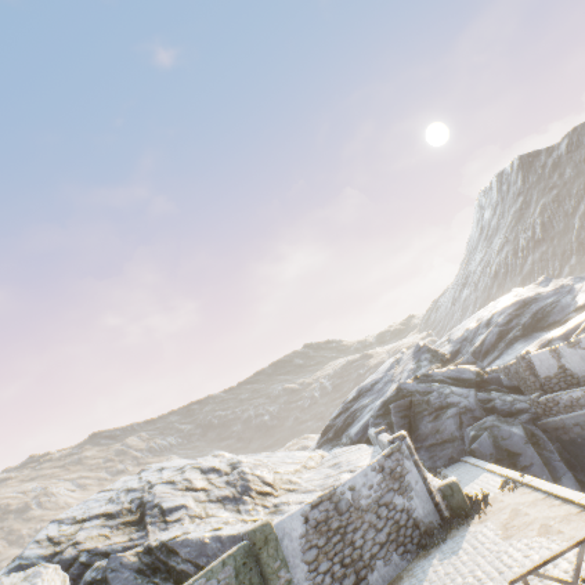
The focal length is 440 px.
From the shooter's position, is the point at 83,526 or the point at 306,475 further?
the point at 306,475

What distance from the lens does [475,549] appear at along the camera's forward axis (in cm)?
1243

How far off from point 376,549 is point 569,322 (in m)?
22.8

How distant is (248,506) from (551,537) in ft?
39.2

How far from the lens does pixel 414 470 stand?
15.5m

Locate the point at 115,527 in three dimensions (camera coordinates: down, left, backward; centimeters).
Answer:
(903, 668, -1917)

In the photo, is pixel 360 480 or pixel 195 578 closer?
pixel 195 578

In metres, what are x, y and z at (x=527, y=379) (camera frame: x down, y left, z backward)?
(4.66, -12.75, -23.02)

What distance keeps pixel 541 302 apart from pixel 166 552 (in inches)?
1224

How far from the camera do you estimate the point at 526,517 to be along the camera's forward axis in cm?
1253

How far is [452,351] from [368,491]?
23946 millimetres

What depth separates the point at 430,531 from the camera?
14794 mm

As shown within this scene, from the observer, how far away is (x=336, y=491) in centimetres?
1398

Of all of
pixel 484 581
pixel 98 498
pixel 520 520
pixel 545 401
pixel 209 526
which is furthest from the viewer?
pixel 98 498

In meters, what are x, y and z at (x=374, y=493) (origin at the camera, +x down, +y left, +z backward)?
(6.30, -2.70, -14.51)

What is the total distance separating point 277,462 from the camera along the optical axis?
92.0ft

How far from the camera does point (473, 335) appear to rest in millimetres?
35489

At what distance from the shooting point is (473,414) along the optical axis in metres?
23.1

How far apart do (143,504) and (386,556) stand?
11.2 m

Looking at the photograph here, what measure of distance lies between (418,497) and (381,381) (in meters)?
19.1

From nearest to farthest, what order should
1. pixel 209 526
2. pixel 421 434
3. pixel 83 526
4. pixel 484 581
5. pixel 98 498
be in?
pixel 484 581 → pixel 209 526 → pixel 83 526 → pixel 98 498 → pixel 421 434

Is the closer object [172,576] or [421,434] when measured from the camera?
[172,576]

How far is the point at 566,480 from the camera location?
64.1 ft
